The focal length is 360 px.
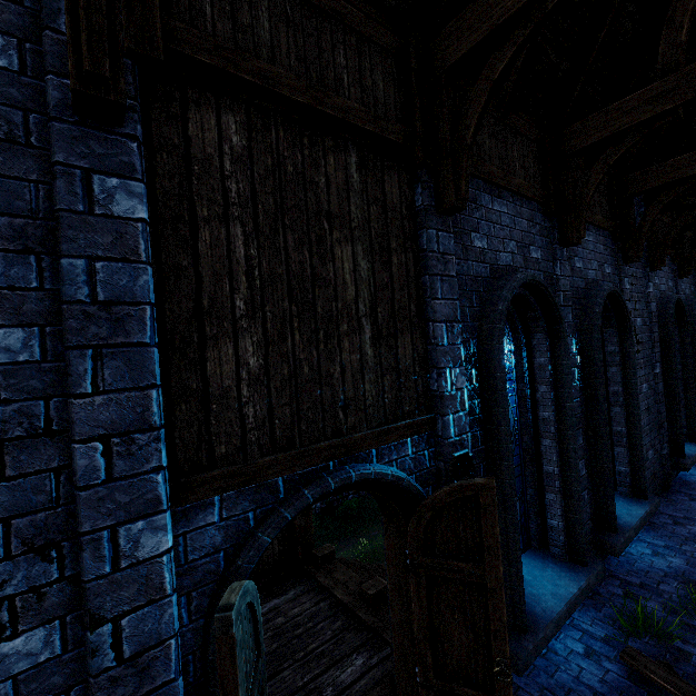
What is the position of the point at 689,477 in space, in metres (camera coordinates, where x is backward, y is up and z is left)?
(-9.12, -3.33, -8.80)

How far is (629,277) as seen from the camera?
783cm

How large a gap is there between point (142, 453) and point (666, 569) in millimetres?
7887

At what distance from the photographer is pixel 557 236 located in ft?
18.2

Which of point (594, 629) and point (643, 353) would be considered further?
point (643, 353)

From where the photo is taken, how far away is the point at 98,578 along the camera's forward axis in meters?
1.88

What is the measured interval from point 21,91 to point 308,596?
673 cm

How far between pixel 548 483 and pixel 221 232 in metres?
5.44

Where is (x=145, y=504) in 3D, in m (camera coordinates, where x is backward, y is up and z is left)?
(-2.02, -0.89, 1.15)

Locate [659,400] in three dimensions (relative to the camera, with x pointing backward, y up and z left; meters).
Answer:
(-8.47, -1.26, -7.45)

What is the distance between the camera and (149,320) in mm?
2090

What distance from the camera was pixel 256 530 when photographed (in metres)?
2.51

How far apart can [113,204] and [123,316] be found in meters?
0.64

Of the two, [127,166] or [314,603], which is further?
[314,603]

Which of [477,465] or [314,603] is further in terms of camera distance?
[314,603]

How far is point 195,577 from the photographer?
231cm

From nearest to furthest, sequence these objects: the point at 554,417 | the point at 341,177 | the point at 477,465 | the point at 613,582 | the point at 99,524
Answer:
the point at 99,524 → the point at 341,177 → the point at 477,465 → the point at 554,417 → the point at 613,582

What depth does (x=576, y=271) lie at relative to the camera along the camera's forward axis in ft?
19.9

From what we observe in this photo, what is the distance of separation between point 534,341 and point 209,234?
469cm

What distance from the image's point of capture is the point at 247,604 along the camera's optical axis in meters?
2.24

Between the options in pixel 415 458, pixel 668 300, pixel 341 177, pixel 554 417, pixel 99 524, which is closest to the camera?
pixel 99 524

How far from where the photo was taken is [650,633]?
14.5 ft

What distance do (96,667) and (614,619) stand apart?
6.09 metres
